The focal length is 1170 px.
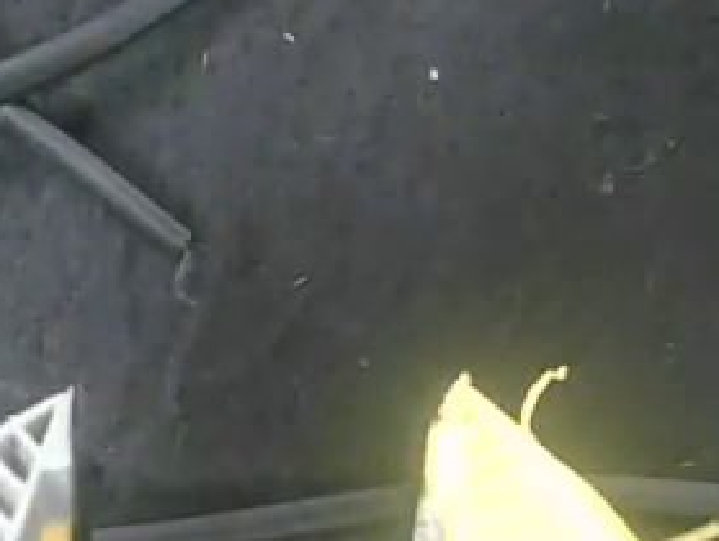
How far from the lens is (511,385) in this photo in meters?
0.16

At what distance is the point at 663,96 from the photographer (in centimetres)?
15.9

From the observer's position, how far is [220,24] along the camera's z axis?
151mm

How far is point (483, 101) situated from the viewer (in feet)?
0.51

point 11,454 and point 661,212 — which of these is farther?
point 661,212

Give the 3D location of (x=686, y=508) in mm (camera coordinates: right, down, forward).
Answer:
(41, 31, 158)

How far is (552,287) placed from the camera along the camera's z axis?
0.16 metres

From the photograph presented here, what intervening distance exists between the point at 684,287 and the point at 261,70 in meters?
0.06

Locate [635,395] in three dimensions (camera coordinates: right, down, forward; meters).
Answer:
(0.035, 0.016, 0.158)

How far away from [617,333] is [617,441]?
14mm

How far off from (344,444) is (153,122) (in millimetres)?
49

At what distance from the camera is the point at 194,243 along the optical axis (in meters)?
0.15

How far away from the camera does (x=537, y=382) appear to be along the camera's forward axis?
156mm

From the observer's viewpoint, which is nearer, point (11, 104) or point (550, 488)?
point (550, 488)

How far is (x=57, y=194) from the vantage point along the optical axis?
148 mm

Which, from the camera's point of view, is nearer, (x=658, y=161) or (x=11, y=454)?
(x=11, y=454)

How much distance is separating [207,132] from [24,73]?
0.03 metres

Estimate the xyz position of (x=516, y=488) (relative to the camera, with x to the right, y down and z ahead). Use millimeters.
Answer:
(15, 20, 114)

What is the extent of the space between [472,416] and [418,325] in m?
0.03

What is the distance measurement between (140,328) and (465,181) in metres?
0.05

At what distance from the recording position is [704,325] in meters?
0.16
